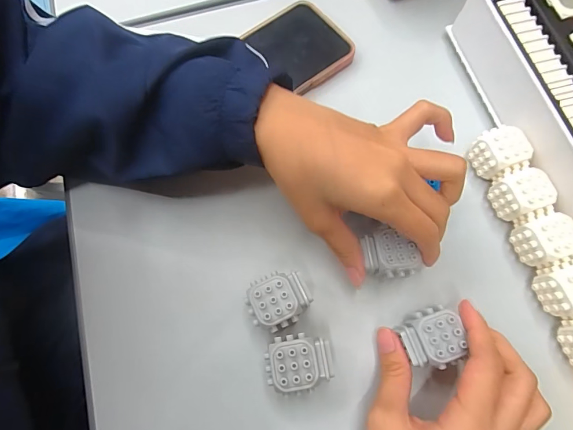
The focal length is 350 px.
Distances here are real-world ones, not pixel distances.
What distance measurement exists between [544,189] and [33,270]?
0.46 m

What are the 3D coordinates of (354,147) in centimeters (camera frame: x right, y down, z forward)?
(4.0, -4.0, 21.0)

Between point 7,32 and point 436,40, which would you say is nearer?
point 7,32

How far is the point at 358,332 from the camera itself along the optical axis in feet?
0.86

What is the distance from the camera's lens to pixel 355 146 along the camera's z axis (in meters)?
0.21

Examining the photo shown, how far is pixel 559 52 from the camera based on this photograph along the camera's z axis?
0.904ft

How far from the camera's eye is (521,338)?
260mm

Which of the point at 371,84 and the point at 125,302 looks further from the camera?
the point at 371,84

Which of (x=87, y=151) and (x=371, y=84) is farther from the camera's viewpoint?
(x=371, y=84)

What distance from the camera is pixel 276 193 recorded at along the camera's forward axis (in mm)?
294

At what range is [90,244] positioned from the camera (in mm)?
287

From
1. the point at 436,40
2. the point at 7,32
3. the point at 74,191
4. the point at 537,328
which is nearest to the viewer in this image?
the point at 7,32

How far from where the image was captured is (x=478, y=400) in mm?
190

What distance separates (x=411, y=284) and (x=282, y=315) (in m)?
0.11

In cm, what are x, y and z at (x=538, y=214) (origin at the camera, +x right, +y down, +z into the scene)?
(18.4, -0.1, 25.9)

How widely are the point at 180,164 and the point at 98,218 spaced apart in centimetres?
11.0

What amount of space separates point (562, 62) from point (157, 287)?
359mm

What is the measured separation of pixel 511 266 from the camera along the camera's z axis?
0.28m

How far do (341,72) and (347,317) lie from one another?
8.65 inches

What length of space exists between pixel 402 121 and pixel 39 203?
447 mm

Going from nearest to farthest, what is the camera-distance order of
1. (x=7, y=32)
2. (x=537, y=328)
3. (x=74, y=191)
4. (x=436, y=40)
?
(x=7, y=32) → (x=537, y=328) → (x=74, y=191) → (x=436, y=40)

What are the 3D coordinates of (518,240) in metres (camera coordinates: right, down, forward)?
(0.175, 0.019, 0.266)

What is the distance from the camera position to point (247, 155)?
0.740 feet
